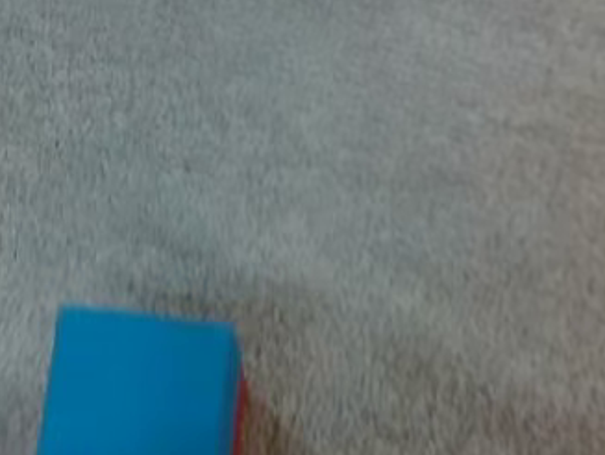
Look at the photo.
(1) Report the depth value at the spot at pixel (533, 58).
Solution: ~0.355 m
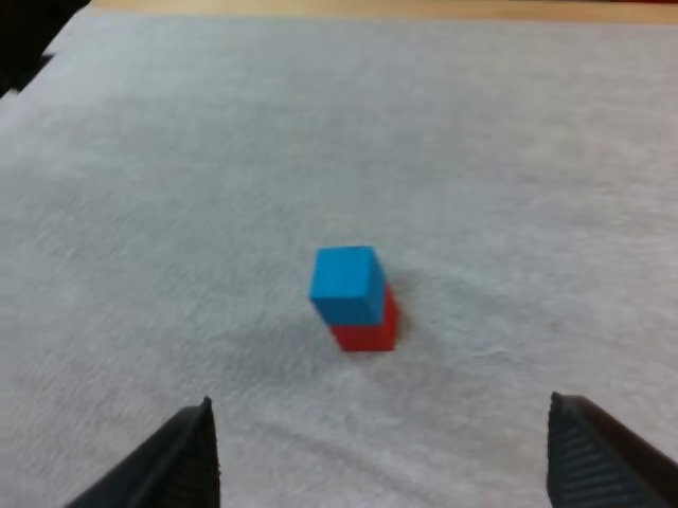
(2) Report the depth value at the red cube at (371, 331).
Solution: ~0.449 m
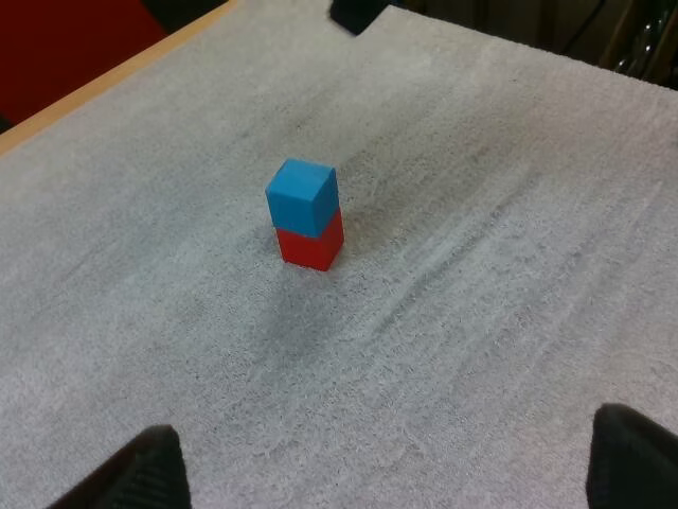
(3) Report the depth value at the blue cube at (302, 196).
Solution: ~0.466 m
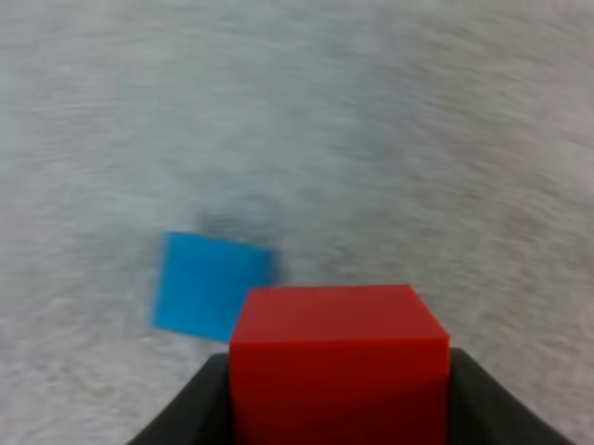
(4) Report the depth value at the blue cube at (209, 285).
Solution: ~0.235 m
